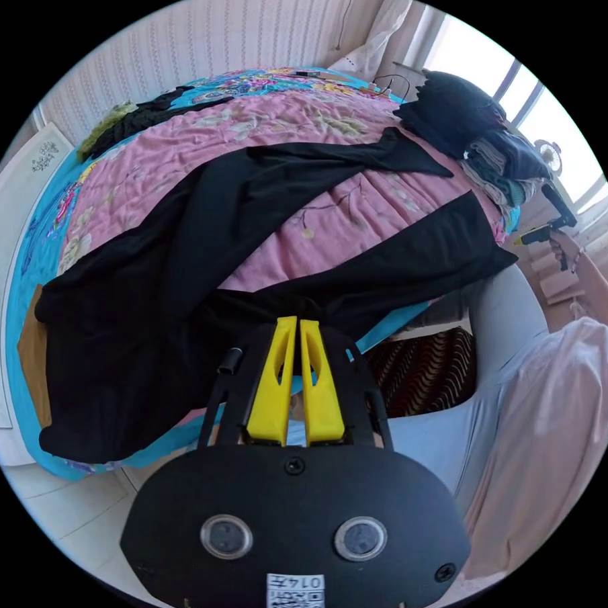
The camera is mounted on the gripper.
### The spot at pixel (170, 260) vs the spot at pixel (410, 211), which is nearer the lens?
spot at pixel (170, 260)

### More than 690mm between the camera and the spot at pixel (310, 199)? True or false?
False

### The spot at pixel (433, 423) is how far from the spot at pixel (354, 269), in millimetres?
270

### Using depth, how far is the spot at pixel (299, 209) from the spot at pixel (310, 199), in millimetres?
31

### Please estimate how far the spot at pixel (170, 260) lies from the spot at pixel (410, 211). Report lengths in millimetres.
412

